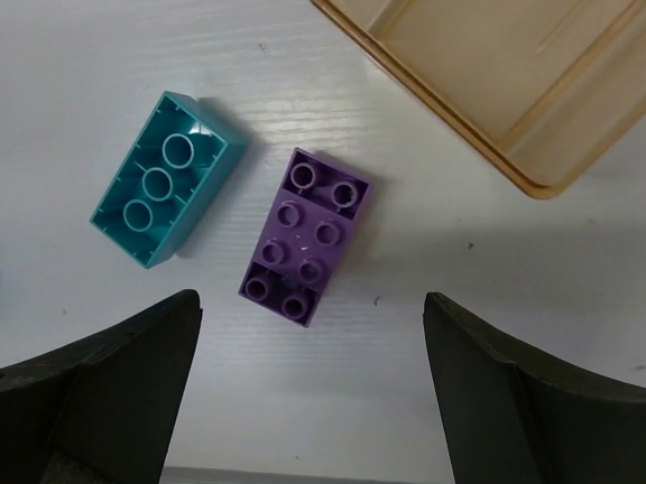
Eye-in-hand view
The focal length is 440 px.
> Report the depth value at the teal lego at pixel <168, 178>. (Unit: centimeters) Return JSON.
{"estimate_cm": 16.8}
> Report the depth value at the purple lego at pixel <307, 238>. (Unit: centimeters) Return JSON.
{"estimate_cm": 16.6}
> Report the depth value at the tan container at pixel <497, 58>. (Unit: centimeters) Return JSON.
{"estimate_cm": 15.6}
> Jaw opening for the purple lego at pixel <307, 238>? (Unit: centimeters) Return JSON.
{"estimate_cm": 3.2}
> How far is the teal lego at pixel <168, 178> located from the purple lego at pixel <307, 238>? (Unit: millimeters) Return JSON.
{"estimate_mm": 58}
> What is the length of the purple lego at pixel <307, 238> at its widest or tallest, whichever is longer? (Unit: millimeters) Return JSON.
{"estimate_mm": 62}
